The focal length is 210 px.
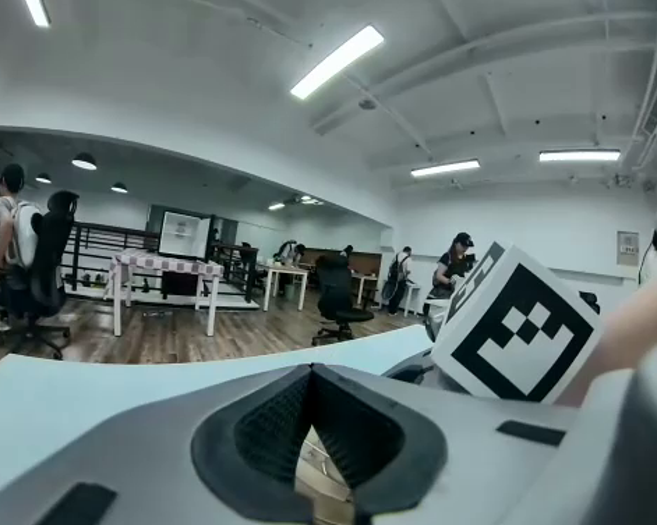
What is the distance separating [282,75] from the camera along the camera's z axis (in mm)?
2464

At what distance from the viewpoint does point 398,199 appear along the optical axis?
5401mm

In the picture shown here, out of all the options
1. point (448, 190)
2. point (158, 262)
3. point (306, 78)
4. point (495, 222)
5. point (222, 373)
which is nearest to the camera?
point (222, 373)

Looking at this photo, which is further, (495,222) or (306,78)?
(495,222)

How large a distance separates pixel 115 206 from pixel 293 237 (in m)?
4.873

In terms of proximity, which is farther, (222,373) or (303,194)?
(303,194)

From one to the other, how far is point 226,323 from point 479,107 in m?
4.555

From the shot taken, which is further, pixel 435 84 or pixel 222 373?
pixel 435 84

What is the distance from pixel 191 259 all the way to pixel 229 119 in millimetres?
2230

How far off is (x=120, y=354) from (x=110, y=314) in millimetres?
922

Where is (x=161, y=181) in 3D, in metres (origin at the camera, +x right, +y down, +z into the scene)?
(-4.166, -2.081, 4.176)

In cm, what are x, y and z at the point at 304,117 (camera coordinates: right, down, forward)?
(-38.2, -263.9, 337.7)

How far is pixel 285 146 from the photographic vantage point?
3244mm

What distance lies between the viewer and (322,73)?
1647 mm

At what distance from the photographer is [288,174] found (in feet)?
11.034

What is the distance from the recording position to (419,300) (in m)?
4.889

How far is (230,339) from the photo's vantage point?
76.14 inches

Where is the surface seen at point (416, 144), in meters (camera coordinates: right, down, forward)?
(1.705, -2.245, 3.622)

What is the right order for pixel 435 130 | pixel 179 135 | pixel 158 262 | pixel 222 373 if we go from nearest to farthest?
pixel 222 373 → pixel 158 262 → pixel 179 135 → pixel 435 130

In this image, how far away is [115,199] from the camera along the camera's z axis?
365.1cm

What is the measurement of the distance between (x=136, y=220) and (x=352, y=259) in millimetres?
6047

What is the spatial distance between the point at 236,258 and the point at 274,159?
225.4 cm

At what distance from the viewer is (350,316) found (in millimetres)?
2125
